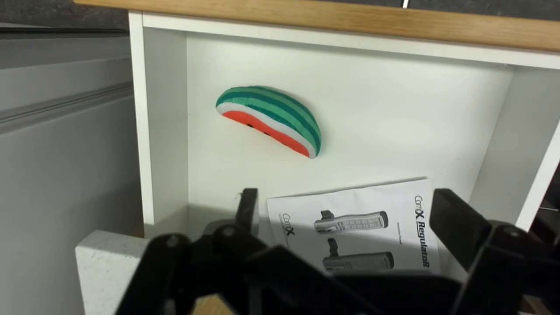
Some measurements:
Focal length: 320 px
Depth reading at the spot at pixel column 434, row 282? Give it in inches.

3.6

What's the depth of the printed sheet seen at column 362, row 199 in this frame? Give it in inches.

16.2

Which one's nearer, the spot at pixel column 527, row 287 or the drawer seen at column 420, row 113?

spot at pixel column 527, row 287

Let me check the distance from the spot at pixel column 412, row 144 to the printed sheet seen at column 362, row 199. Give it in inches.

3.6

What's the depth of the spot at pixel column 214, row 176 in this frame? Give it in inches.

17.7

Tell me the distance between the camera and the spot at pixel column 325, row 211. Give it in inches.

16.8

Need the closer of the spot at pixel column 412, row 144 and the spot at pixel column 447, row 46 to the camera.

spot at pixel column 447, row 46

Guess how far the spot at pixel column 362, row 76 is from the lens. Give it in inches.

14.2

